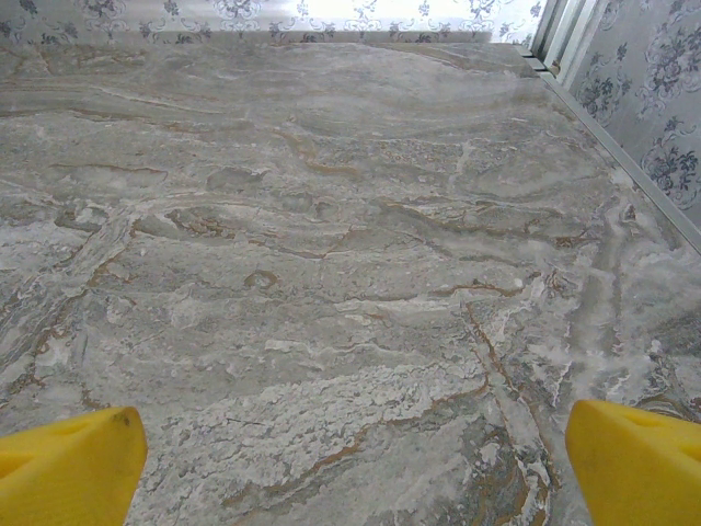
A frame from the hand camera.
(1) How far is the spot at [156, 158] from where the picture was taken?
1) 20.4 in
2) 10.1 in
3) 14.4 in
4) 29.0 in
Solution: 2)
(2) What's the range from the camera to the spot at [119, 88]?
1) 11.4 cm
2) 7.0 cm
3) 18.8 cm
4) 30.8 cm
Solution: 4)
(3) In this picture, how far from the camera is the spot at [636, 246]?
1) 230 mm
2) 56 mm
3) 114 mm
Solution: 1)
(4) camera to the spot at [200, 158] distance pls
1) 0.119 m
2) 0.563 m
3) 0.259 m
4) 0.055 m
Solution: 3)
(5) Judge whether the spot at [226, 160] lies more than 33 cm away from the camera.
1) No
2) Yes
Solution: 1)
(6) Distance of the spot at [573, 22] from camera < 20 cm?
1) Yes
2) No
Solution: 2)
